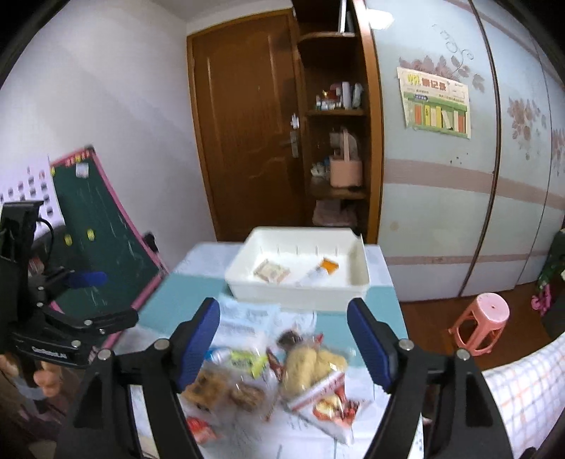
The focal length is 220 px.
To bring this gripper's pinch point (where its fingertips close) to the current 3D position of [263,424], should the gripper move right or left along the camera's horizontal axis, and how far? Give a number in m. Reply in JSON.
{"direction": "left", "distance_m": 0.032}

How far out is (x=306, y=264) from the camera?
24.40 inches

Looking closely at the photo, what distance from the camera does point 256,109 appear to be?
138.8 cm

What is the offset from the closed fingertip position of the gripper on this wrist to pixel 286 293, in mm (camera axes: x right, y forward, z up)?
(5, 308, -68)

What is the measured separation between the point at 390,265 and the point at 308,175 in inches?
34.53

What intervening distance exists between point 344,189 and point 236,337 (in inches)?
37.41

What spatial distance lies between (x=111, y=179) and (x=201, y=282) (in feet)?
2.722

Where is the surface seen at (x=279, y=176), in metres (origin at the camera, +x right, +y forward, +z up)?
(-0.034, 1.629, 0.523)

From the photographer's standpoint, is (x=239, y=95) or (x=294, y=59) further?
(x=239, y=95)

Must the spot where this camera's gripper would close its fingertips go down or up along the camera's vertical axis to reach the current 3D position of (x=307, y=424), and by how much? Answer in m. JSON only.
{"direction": "down", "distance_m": 0.246}

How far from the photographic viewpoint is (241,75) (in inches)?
49.26

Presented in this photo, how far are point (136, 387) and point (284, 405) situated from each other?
0.305 meters

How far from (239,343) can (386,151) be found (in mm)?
933

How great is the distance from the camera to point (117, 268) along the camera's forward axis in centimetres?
66.2

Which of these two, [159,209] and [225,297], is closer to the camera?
[225,297]

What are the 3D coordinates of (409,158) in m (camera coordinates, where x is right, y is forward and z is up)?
(0.585, 0.820, 0.390)

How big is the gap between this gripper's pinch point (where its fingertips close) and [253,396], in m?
0.255

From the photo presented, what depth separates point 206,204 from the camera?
1798 mm

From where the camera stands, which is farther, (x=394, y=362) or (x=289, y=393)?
(x=289, y=393)

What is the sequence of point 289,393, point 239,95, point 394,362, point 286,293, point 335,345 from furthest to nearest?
point 239,95 → point 286,293 → point 335,345 → point 289,393 → point 394,362

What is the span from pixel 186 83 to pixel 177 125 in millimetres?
433

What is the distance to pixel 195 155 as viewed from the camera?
1565mm

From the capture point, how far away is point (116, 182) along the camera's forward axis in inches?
33.94

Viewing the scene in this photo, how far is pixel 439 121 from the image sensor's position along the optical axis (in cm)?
68.7

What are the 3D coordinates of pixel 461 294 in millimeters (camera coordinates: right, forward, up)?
(1287, 1128, -373)

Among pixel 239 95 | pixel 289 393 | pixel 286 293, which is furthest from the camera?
pixel 239 95

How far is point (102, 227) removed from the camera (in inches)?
24.91
